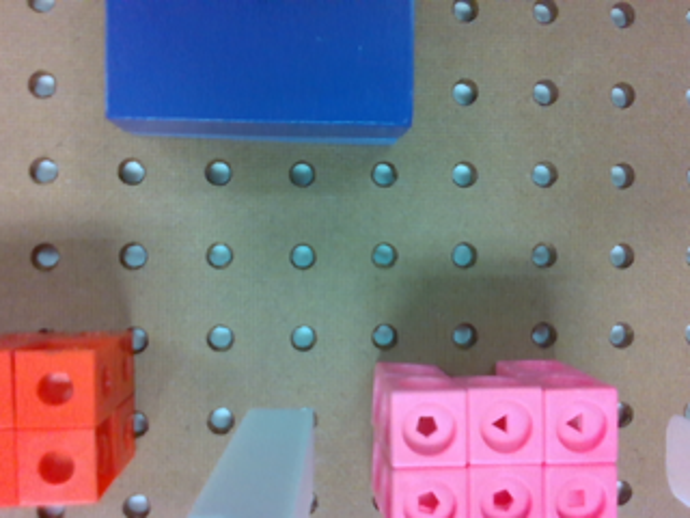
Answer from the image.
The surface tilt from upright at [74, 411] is 89°.
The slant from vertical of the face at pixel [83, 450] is 87°.
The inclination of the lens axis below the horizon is 85°.
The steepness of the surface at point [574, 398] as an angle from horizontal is 12°.
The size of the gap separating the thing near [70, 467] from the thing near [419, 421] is 2.7in.
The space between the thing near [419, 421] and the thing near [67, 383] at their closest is 2.8in.
